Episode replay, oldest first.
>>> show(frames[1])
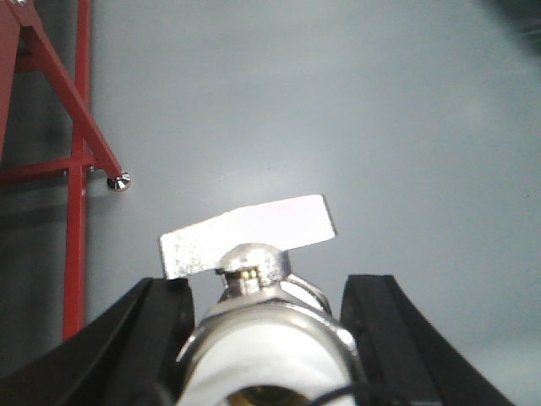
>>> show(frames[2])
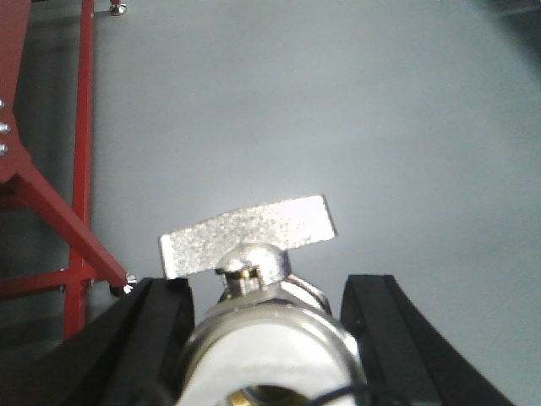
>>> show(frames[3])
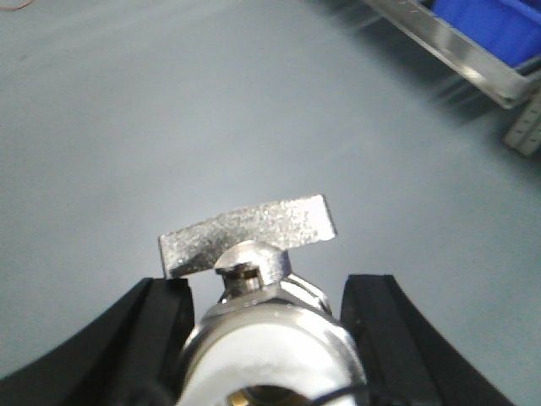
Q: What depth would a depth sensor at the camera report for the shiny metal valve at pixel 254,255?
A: about 11.9 cm
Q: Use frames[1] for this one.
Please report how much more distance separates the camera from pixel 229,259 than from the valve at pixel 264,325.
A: about 6.9 cm
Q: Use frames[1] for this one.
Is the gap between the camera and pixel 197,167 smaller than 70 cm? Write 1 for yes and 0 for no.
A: 0
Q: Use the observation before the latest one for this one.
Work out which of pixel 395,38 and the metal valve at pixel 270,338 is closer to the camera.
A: the metal valve at pixel 270,338
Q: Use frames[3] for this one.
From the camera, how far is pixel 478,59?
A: about 120.2 cm
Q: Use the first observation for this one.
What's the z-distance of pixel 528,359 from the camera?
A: about 103.6 cm
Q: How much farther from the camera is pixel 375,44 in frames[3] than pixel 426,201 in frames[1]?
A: 37.0 cm
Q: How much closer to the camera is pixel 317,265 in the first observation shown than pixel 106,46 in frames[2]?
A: 53.6 cm
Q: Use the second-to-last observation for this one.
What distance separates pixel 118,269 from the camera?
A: about 103.3 cm
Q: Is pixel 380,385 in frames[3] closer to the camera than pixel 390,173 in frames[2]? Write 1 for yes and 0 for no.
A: 1
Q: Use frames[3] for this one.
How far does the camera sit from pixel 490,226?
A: about 127.2 cm
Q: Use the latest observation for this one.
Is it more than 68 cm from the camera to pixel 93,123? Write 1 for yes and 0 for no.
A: 1
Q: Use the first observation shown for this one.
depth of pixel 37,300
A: about 117.8 cm
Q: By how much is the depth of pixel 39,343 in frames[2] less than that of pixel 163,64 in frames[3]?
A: 58.0 cm
